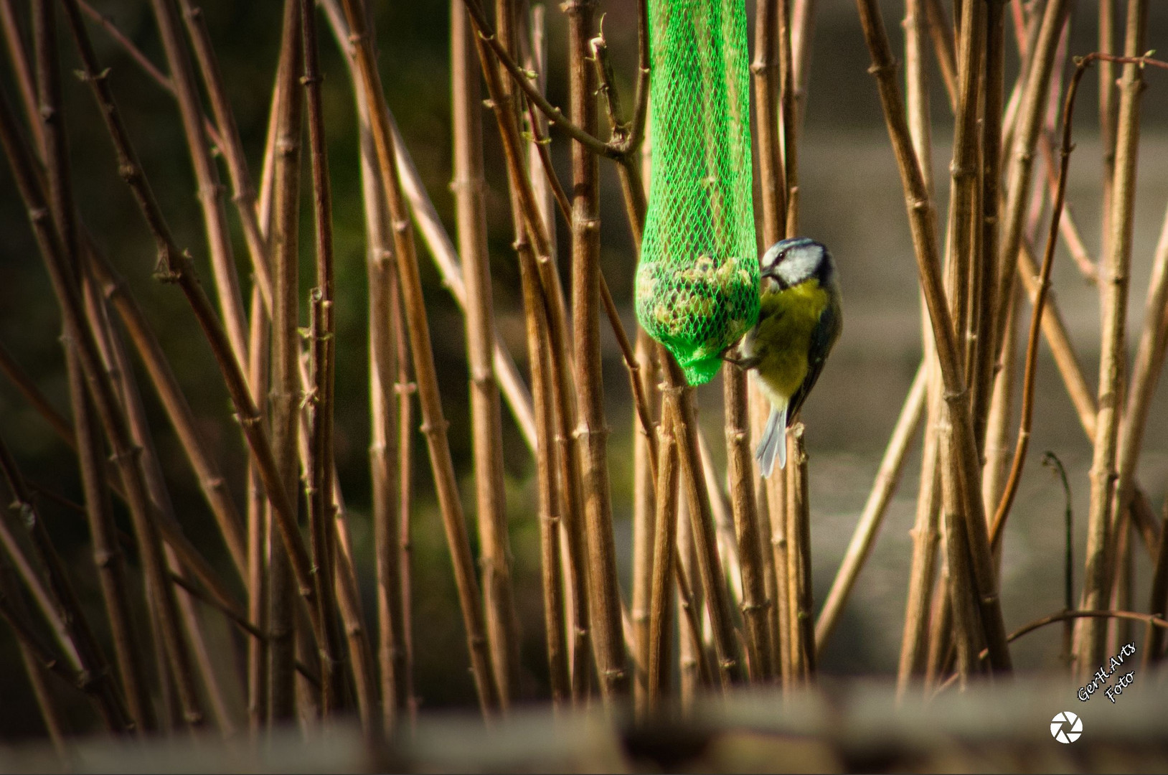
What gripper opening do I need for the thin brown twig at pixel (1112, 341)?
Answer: Roughly 11 mm.
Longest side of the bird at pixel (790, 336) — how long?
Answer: Roughly 119 mm.
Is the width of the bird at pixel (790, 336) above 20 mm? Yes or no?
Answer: Yes.
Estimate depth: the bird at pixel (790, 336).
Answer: Roughly 734 mm.
